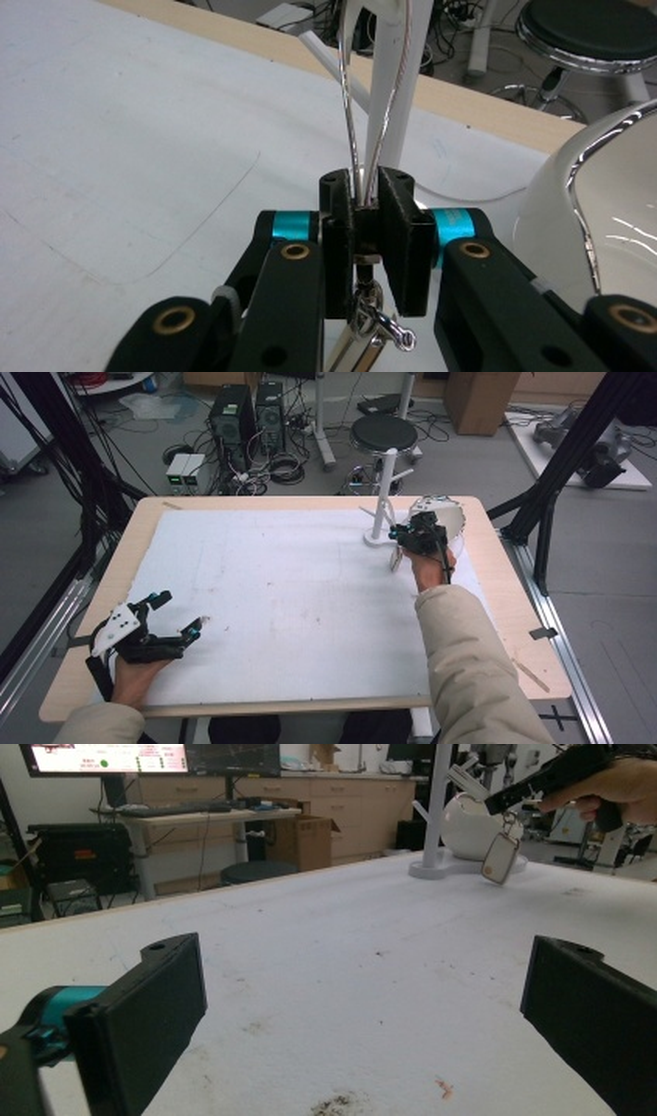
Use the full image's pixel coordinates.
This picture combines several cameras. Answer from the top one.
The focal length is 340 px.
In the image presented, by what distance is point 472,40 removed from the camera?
1608mm

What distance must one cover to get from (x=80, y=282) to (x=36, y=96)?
0.711ft

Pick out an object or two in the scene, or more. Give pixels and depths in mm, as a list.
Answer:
- metal clasp (380,324): 89 mm

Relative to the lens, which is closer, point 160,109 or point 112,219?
point 112,219

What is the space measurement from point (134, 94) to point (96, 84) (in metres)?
0.044

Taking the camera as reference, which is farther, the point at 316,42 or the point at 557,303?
the point at 316,42

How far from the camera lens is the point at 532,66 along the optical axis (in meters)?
1.481

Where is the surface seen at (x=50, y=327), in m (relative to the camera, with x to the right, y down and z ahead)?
(-0.152, 0.078, 0.183)

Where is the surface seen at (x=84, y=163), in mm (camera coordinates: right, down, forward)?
(-188, -17, 258)

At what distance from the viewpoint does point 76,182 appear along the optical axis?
246mm

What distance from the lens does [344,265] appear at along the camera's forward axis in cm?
7.9

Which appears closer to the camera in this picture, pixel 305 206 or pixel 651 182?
pixel 651 182

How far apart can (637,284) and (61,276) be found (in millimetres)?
333

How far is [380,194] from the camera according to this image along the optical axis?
108 mm

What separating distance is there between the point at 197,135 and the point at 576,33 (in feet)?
2.846

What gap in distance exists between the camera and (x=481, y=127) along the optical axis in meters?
0.306

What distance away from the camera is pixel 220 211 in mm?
230

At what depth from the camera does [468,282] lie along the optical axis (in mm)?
59
